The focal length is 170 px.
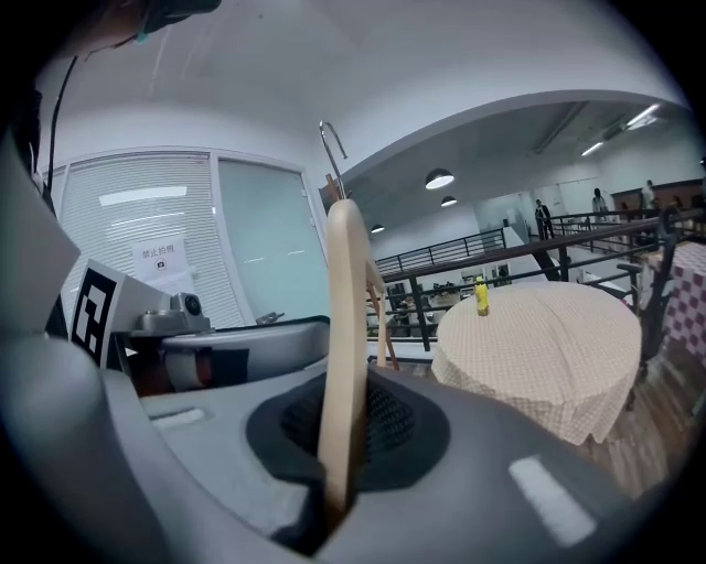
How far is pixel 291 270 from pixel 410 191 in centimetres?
629.0

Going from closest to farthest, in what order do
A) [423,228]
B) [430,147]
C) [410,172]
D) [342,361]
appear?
[342,361] < [430,147] < [410,172] < [423,228]

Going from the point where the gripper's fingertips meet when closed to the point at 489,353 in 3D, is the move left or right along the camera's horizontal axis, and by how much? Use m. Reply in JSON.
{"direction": "right", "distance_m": 0.529}

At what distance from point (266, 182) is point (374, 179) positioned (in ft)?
14.094

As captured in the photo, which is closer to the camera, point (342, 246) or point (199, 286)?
point (342, 246)

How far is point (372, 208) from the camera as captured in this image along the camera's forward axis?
6.813m

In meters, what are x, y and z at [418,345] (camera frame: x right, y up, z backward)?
(0.745, -0.764, -1.788)

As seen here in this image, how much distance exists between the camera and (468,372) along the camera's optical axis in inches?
18.72

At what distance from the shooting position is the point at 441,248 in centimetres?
663.3

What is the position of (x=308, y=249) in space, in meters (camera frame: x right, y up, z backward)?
(-0.457, 0.300, -1.610)

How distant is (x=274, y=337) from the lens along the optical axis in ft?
0.276

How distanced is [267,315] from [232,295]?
0.300 meters

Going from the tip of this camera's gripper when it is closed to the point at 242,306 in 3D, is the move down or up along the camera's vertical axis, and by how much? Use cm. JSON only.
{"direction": "down", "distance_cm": 13.1}

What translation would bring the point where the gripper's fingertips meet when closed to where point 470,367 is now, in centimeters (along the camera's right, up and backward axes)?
(43.0, -26.8, -38.7)

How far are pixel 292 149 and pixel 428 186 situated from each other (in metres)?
2.340

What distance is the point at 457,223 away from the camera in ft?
19.754

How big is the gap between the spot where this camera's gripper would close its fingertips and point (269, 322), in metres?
1.247

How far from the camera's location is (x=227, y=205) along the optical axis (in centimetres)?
100.3

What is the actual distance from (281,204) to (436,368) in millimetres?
1718

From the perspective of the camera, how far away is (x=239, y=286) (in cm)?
100.3

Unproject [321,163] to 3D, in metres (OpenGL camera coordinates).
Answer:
(-0.386, 1.373, -1.718)

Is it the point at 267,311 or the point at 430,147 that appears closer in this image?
the point at 267,311

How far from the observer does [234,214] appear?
104.5 cm

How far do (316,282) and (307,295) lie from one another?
0.580 ft

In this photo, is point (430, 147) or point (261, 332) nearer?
point (261, 332)

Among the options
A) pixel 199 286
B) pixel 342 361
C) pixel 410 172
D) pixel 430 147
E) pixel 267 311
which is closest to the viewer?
pixel 342 361

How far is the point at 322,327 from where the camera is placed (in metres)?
0.105
